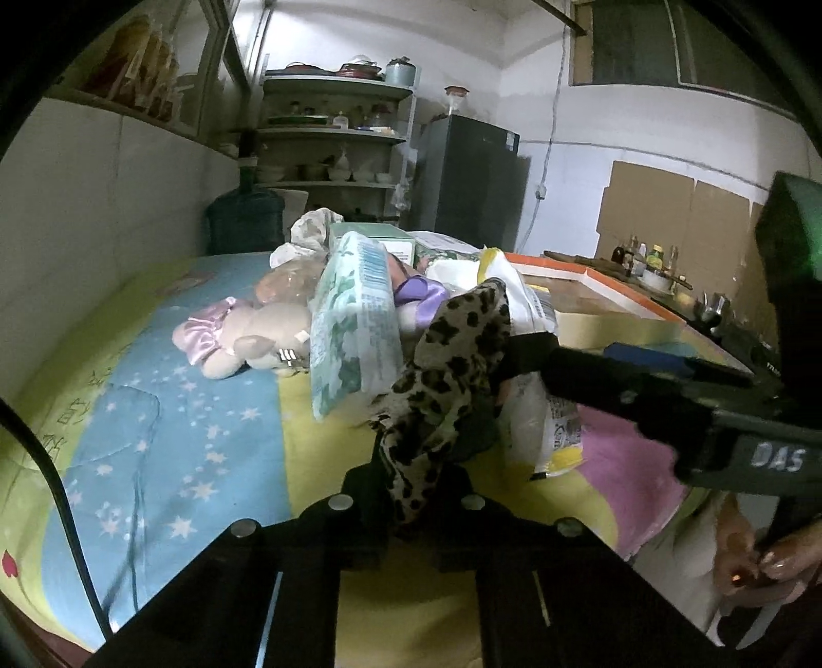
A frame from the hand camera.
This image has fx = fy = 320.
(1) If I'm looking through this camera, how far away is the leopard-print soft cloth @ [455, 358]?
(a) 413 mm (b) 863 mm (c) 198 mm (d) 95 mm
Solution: d
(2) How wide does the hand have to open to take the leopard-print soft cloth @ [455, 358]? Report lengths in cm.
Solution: 2.4 cm
